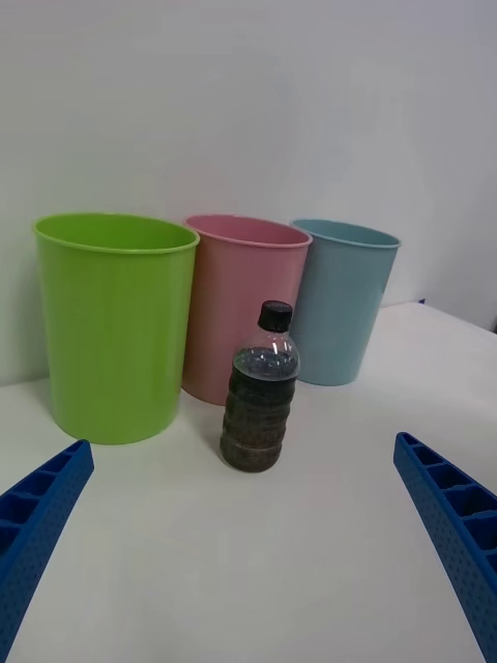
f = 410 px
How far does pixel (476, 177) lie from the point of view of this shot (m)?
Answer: It's about 0.938 m away.
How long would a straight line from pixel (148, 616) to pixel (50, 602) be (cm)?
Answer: Straight line: 7.2 cm.
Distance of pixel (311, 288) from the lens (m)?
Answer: Somewhere near 0.560 m.
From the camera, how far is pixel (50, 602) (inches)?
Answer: It's about 11.5 in away.
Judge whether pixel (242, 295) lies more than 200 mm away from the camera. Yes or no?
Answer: Yes.
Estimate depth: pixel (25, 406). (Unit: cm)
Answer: It's about 48.3 cm away.
